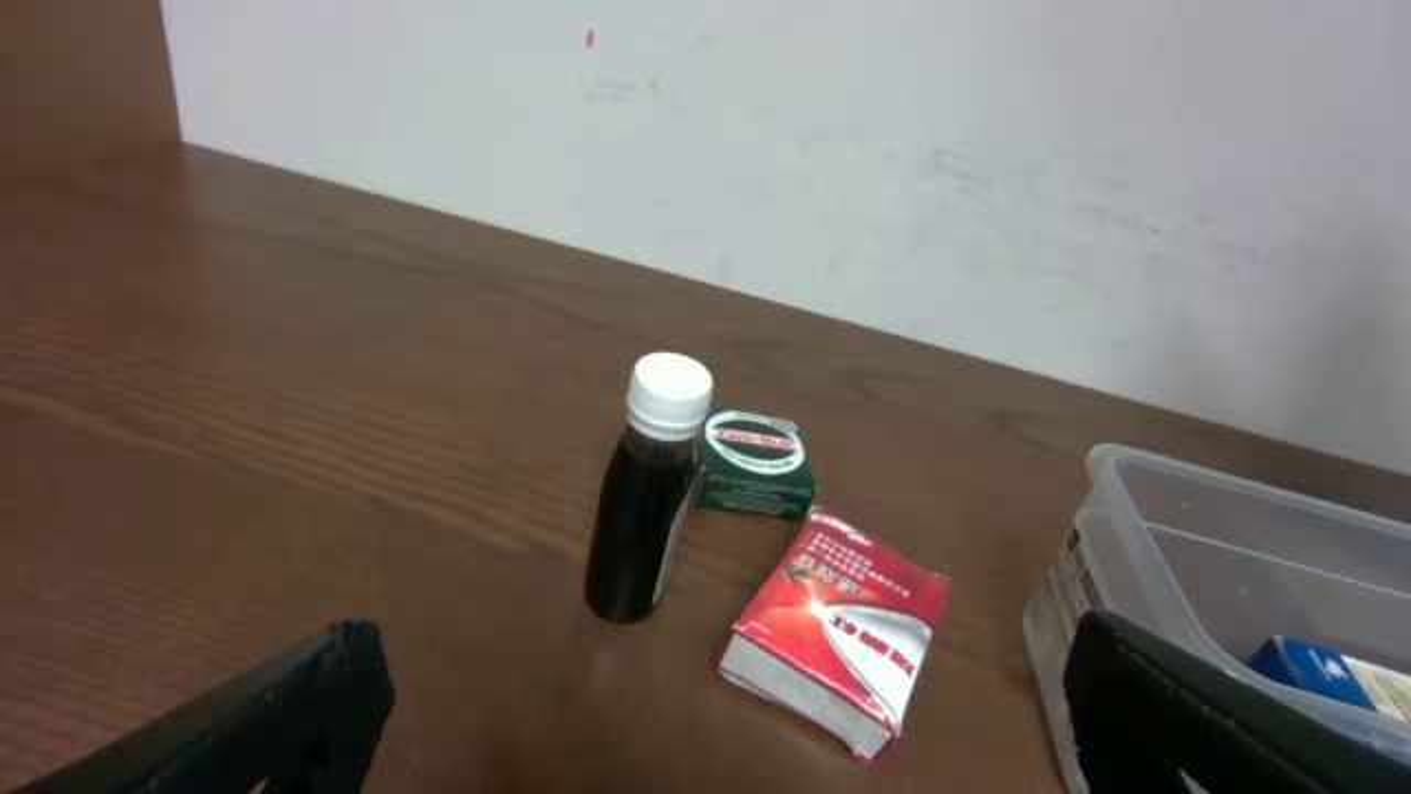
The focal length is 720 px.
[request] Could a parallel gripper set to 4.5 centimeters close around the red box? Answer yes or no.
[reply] No.
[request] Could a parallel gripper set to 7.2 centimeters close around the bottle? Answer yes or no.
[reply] Yes.
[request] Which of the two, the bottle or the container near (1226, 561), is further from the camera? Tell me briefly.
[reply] The container is the more distant one.
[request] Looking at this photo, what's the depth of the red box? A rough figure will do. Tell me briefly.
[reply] Close to 27 centimeters.
